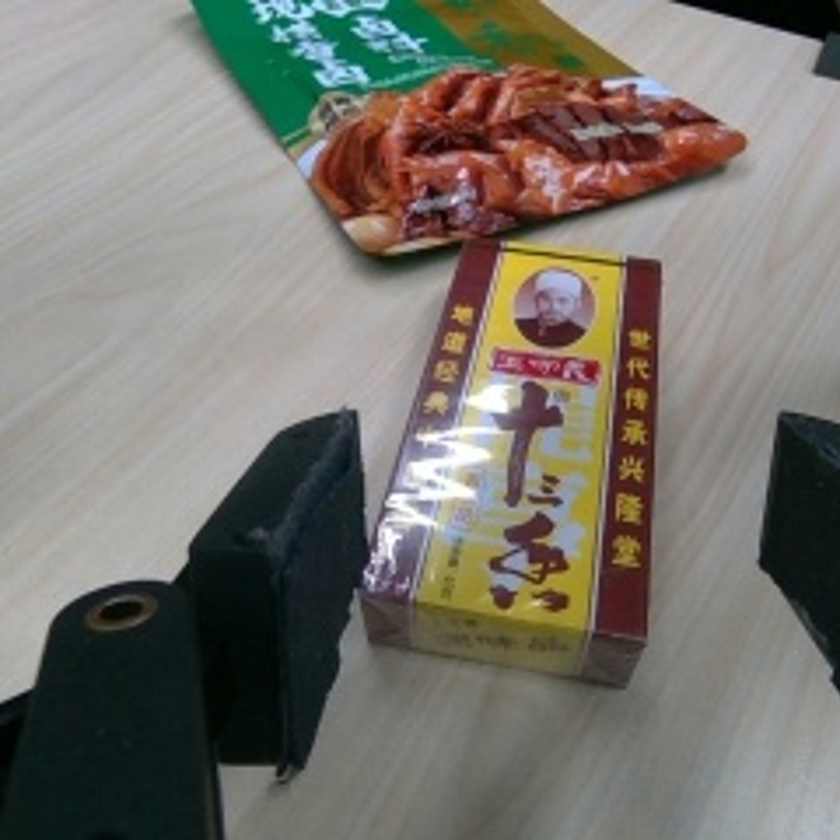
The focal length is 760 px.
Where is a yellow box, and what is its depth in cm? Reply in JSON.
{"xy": [530, 460], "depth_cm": 17.3}
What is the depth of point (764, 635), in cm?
17.5
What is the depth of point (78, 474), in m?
0.195
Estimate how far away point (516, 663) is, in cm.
16.4
